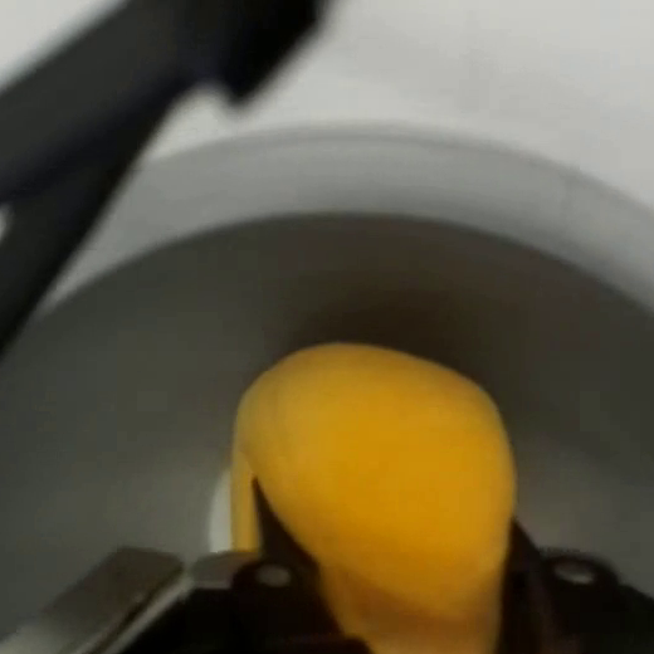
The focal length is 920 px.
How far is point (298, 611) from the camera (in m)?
0.116
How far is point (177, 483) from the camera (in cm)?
15.2
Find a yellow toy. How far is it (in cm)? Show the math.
Location: (381, 442)
Endpoints: (231, 518), (507, 555)
Apparent size = √((507 - 231)² + (555 - 518)²) = 278 px
Actual size ≈ 4.1 cm
Distance from the camera = focal length · actual size / apparent size = 920 · 4.1 / 278 = 13.6 cm
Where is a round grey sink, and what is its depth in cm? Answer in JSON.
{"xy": [645, 365], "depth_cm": 13.2}
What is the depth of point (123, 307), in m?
0.139
